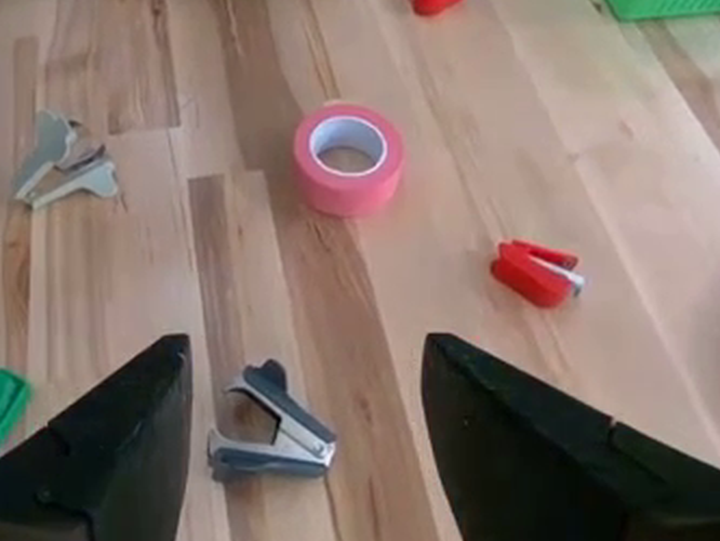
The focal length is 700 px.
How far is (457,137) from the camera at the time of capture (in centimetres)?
43.2

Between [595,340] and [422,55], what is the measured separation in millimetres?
213

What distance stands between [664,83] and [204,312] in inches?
12.93

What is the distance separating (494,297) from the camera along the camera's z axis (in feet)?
1.24

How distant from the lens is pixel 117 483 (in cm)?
6.3

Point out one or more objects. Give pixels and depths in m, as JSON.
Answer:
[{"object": "small red stapler", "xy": [537, 269], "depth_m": 0.370}, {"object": "grey stapler remover", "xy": [290, 459], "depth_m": 0.306}, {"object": "pink tape roll", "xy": [349, 154], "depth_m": 0.414}]

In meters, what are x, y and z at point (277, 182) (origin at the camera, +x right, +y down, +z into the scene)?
(-0.048, -0.050, 0.400)

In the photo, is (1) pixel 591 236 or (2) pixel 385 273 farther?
(1) pixel 591 236

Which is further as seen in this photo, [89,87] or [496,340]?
[89,87]

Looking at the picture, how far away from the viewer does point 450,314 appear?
36.9 cm

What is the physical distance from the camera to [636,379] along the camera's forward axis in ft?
1.19

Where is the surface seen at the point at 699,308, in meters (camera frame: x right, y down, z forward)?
(0.171, 0.019, 0.389)

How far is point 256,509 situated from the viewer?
308 mm

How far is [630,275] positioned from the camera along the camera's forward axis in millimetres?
395

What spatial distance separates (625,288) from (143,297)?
0.823 ft

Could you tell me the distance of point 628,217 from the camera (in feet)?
1.36

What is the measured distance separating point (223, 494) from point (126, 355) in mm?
83

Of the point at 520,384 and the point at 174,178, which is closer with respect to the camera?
the point at 520,384
